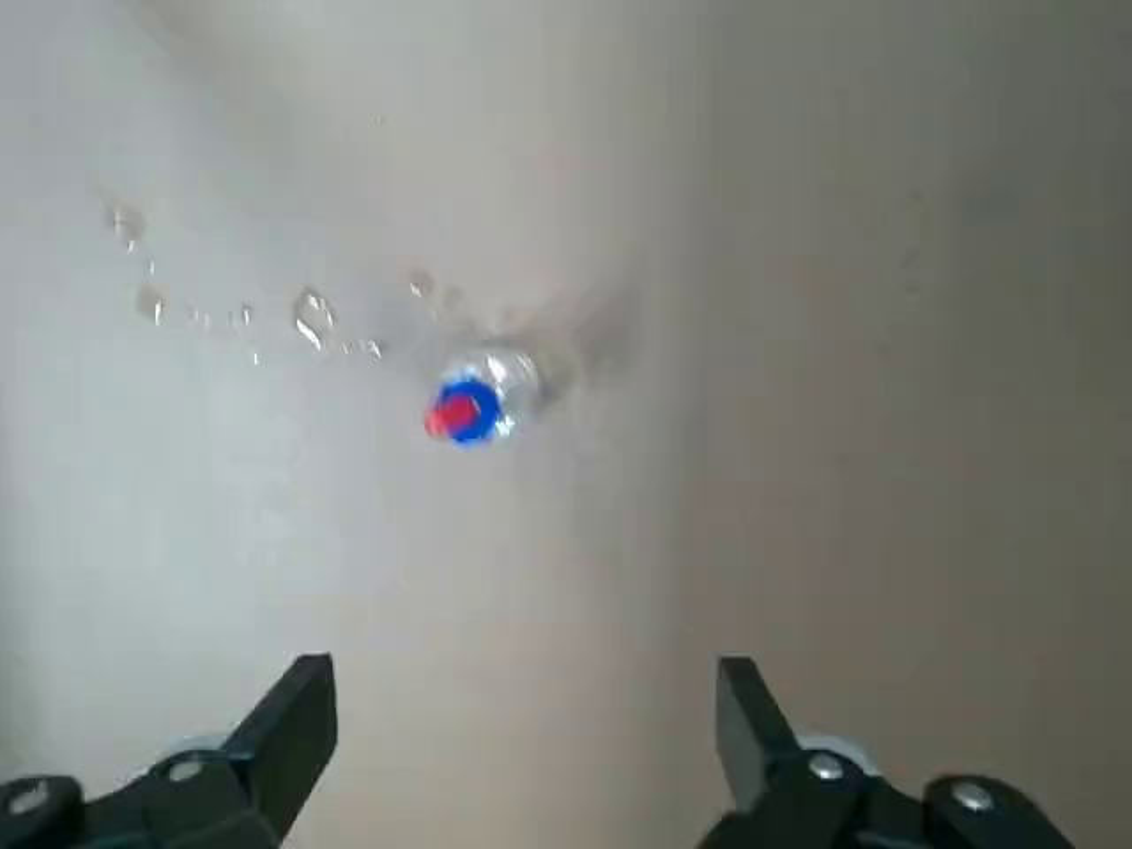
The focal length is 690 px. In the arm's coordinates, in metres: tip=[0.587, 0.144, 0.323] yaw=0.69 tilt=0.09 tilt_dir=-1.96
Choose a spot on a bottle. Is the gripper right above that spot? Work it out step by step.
Bottle: pixel (492, 388)
Spot straight below the gripper: (594, 433)
Gap right in the picture ~ -0.051 m
Gap up in the picture ~ 0.041 m
Picture right, in the arm's axes = (cos(yaw), sin(yaw)) = (cos(0.69), sin(0.69)) = (0.771, 0.637)
Picture up, in the arm's axes = (-sin(yaw), cos(yaw)) = (-0.637, 0.771)
Move = gap right * picture right + gap up * picture up = -0.051 * (0.771, 0.637) + 0.041 * (-0.637, 0.771) = (-0.065, -0.001) m
Target = tip + move = (0.587, 0.144) + (-0.065, -0.001) = (0.522, 0.143) m
Distance to move = sqrt((-0.065)**2 + (-0.001)**2) = 0.065 m
Lined up (within 0.02 m)? 0.065 >= 0.02, so no
